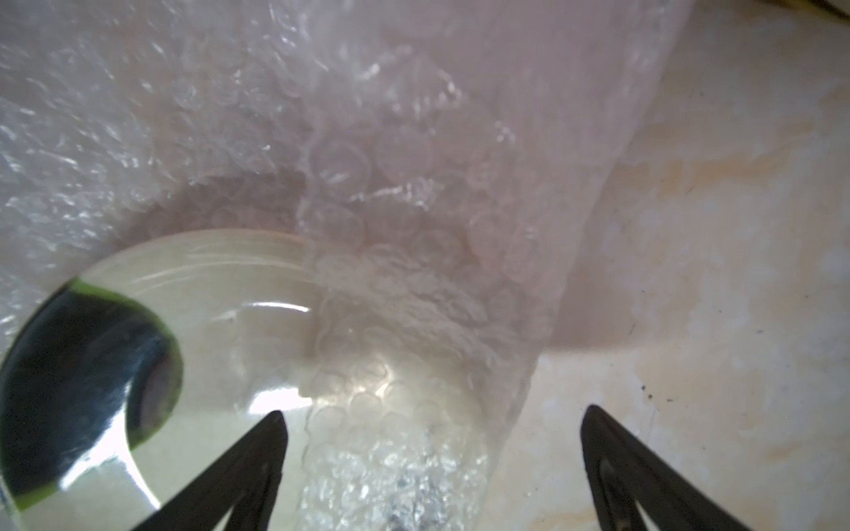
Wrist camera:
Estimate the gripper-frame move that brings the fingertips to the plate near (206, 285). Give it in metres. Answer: Left: 0.078 m, up: 0.035 m, forward: 0.026 m.
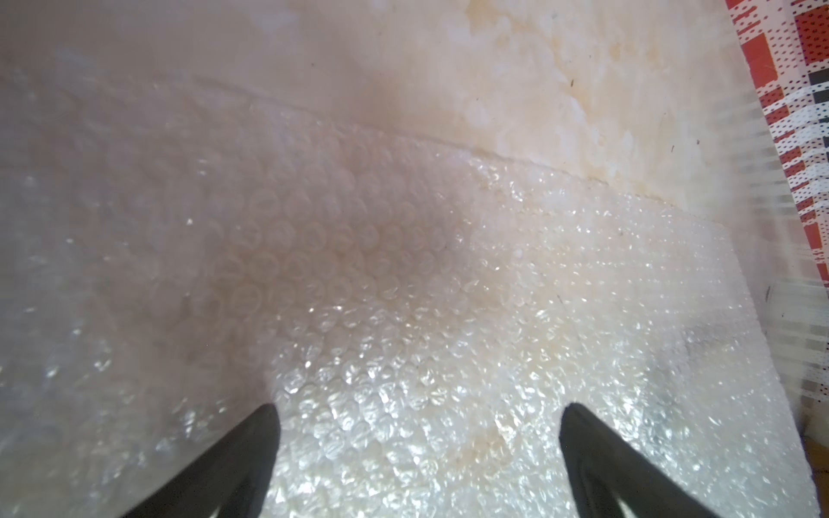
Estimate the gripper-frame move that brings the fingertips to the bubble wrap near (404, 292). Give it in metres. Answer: Left: 0.006 m, up: 0.018 m, forward: 0.044 m.
